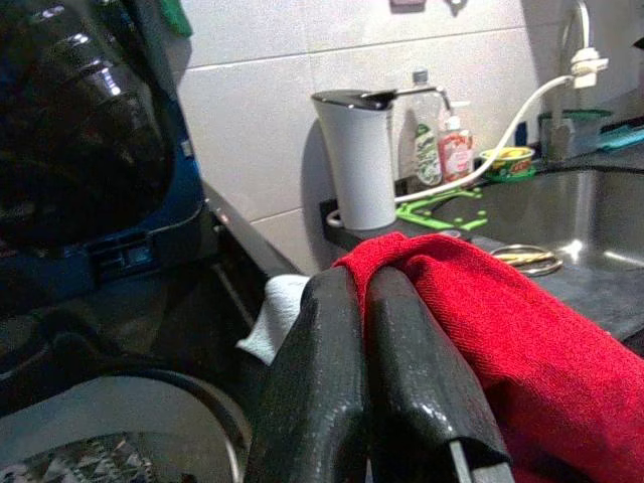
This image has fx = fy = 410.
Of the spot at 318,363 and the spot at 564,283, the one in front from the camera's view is the spot at 318,363.
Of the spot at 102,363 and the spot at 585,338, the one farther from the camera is the spot at 102,363.
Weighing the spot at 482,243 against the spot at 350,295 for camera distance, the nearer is the spot at 350,295.
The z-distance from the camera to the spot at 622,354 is 8.8 cm.
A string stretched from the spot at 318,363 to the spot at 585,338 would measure 6.5 cm.
